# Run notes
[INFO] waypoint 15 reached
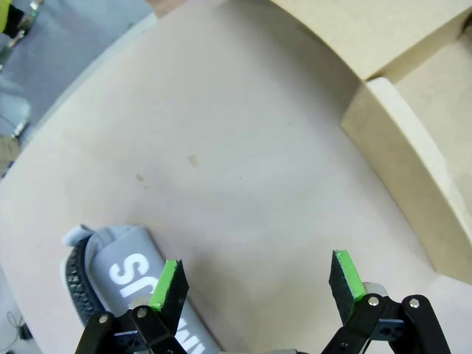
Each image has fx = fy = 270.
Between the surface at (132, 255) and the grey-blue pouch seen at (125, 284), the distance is 27 mm.
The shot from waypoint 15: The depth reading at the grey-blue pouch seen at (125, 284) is 213 mm.
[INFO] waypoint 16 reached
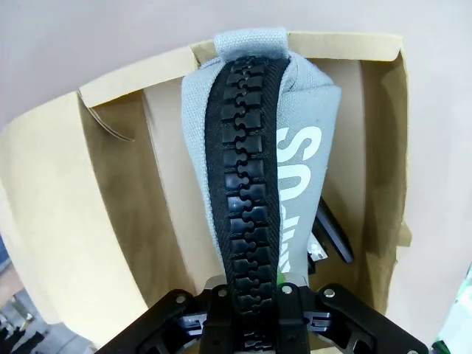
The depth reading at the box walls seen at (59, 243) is 181 mm.
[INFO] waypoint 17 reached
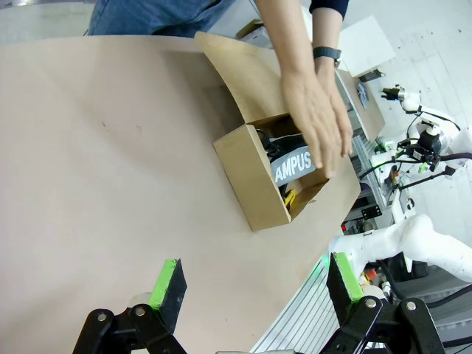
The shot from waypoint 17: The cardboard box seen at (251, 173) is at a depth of 452 mm.
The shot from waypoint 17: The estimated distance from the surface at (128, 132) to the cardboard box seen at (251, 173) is 210 mm.
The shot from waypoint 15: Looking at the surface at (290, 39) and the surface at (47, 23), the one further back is the surface at (47, 23).
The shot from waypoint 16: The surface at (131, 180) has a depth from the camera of 187 mm.
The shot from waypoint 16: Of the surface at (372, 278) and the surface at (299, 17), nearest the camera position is the surface at (299, 17).
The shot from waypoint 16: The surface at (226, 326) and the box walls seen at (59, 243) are 172 mm apart.
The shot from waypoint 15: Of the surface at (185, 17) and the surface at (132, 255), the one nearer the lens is the surface at (132, 255).
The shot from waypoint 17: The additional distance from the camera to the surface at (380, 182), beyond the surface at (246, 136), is 1383 mm.
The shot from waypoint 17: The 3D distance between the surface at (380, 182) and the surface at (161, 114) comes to 1848 mm.
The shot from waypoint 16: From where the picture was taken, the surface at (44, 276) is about 222 mm away.
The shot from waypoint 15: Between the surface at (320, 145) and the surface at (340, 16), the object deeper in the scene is the surface at (320, 145).
